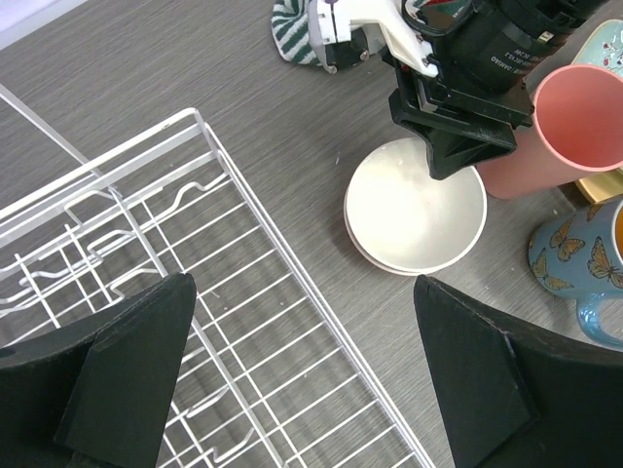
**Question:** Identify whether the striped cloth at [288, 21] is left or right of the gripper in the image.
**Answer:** Left.

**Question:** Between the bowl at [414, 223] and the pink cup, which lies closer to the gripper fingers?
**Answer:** The bowl.

